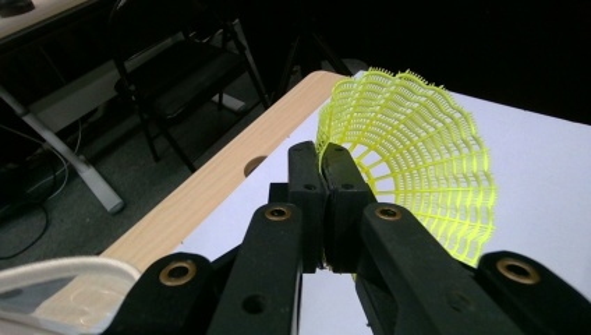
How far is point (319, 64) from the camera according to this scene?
1.513 m

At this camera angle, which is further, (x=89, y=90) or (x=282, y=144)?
(x=89, y=90)

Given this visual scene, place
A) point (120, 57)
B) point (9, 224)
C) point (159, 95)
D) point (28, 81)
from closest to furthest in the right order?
point (120, 57) → point (159, 95) → point (28, 81) → point (9, 224)

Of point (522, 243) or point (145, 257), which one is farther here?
point (145, 257)

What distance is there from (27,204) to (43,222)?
7.69 inches

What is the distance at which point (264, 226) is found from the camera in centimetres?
7.1

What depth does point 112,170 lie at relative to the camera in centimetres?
148.1

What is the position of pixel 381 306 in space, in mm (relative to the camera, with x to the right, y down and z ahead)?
(20, 32, 69)

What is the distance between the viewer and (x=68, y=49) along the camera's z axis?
4.386ft

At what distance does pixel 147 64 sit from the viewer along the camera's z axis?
3.856 ft

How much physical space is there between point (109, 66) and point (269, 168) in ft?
4.614

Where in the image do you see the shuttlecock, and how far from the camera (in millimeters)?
(420, 159), 161 millimeters

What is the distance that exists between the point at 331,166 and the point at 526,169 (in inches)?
13.71

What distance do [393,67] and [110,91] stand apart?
1.304m

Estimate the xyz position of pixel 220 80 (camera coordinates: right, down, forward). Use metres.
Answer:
(-0.266, -0.311, 1.075)

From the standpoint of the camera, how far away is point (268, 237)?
67mm

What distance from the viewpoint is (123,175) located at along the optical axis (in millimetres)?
1447

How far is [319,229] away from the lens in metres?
0.086
